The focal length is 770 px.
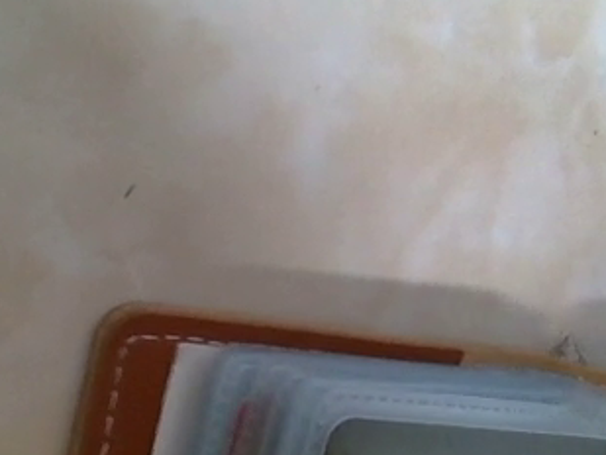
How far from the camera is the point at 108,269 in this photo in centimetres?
8.5

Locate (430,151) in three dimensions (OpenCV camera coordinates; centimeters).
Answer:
(1.7, -1.0, 11.1)

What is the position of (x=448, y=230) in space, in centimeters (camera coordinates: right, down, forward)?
(2.1, 0.1, 11.6)

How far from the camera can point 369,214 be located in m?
0.106

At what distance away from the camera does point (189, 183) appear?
89mm

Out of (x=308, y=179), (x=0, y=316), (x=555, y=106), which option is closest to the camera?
(x=0, y=316)

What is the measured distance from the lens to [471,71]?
0.369 feet

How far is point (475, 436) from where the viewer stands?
0.360 ft

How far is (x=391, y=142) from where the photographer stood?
106mm

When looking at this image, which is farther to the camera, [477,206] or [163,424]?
[477,206]

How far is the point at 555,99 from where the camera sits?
12.4 centimetres

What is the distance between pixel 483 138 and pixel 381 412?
0.046m

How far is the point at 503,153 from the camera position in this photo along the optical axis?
0.120 meters

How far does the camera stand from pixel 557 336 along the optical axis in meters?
0.138

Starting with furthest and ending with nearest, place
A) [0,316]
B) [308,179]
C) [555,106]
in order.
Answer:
[555,106] → [308,179] → [0,316]

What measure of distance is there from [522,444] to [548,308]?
2.8 cm

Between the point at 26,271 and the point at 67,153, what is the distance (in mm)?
13

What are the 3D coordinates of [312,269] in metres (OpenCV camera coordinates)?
(0.001, 0.006, 0.102)

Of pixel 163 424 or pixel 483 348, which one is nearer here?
pixel 163 424

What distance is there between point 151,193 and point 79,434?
2.9 cm

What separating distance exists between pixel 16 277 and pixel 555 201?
3.44 inches
